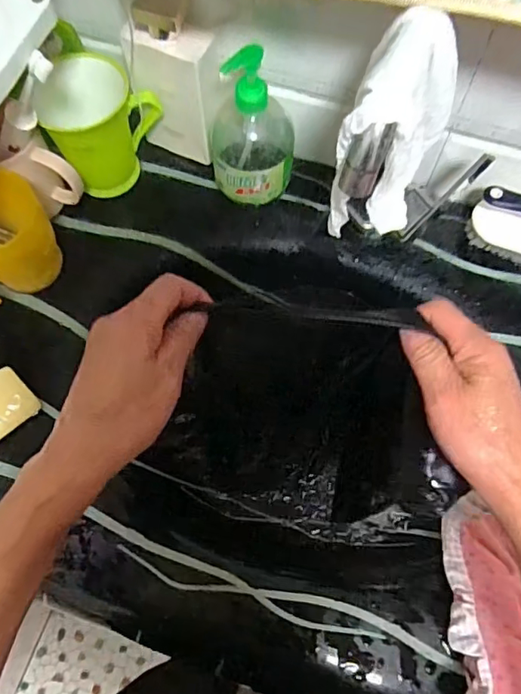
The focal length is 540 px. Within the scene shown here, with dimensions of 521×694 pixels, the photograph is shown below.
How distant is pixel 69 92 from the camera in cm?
54.6

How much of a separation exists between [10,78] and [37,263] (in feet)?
0.595

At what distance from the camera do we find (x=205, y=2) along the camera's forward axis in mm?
488

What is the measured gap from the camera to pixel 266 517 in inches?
20.85

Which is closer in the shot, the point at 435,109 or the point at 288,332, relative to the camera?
the point at 435,109

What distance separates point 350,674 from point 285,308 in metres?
0.341

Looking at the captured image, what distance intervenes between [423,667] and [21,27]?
58.3 cm

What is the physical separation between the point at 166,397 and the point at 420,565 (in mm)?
317

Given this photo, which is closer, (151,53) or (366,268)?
(151,53)

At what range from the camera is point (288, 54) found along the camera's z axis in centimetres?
51.4

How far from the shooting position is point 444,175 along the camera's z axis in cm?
56.6

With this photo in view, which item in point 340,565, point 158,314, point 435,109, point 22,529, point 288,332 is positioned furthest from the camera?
point 288,332

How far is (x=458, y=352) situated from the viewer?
33.3 cm

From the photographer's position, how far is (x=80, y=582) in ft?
1.540

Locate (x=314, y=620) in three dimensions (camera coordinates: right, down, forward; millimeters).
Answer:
(46, 231, 457)

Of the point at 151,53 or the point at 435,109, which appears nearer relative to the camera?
the point at 435,109

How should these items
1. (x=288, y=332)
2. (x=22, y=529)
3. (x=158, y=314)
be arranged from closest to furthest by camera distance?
(x=22, y=529)
(x=158, y=314)
(x=288, y=332)

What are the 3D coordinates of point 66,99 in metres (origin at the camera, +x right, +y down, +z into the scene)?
(-0.197, -0.250, 0.547)

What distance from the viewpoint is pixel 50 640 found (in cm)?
113.6

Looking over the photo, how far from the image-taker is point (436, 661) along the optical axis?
44.0 centimetres

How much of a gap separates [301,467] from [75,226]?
35.2cm

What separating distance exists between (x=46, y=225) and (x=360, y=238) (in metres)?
0.324

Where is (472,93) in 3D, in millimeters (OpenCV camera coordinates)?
(189, -227, 484)
